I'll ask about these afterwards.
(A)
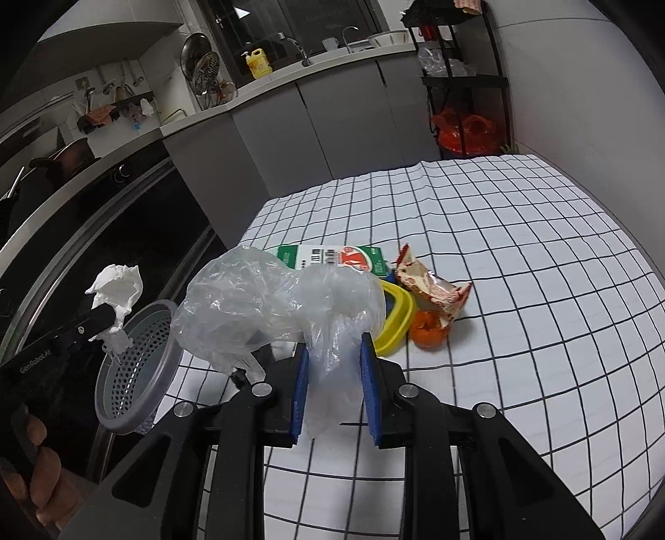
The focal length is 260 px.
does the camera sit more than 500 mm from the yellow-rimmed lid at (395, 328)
no
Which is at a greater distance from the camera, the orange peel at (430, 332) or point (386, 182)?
point (386, 182)
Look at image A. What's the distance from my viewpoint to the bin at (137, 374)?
410 mm
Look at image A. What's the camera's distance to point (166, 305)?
378 mm
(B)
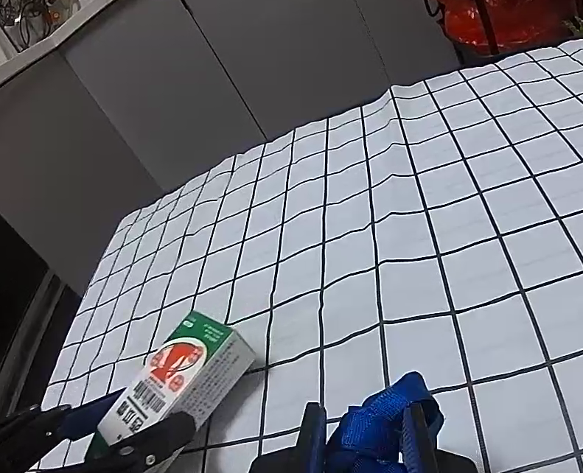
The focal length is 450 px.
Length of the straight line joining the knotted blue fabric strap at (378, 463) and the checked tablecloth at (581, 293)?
154 mm
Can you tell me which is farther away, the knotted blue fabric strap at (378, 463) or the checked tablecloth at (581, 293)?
the checked tablecloth
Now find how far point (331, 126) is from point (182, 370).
316 mm
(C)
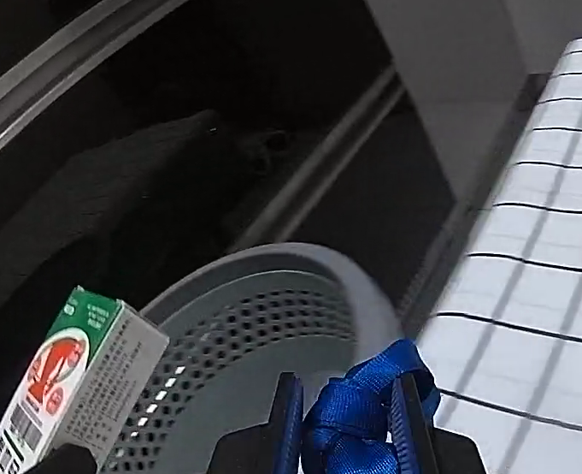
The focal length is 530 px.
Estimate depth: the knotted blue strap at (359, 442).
113 mm
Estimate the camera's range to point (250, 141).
590 mm
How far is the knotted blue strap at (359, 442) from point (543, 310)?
182 mm
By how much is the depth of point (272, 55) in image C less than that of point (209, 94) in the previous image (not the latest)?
515 mm
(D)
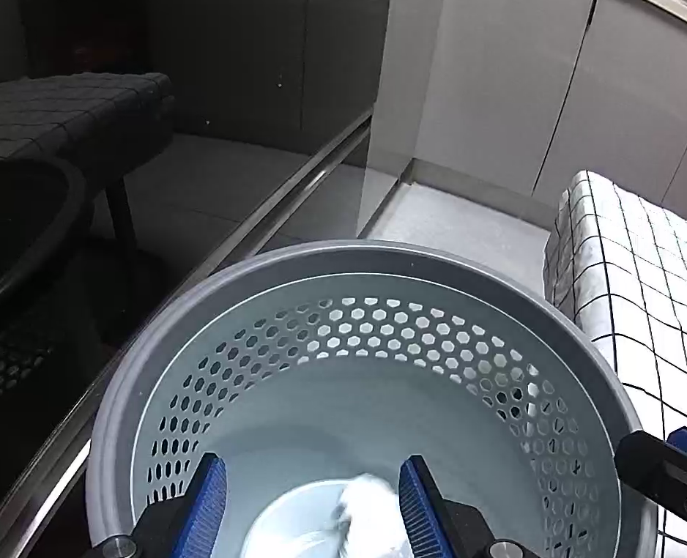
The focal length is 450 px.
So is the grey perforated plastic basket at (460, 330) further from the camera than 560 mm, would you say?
no
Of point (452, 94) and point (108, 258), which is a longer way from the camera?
point (452, 94)
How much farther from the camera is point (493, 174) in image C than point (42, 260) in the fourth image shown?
830 mm
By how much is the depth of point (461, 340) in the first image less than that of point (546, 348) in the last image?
38 mm
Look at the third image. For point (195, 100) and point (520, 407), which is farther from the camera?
point (195, 100)
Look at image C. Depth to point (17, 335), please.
423 mm
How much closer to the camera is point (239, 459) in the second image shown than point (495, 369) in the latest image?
54 mm
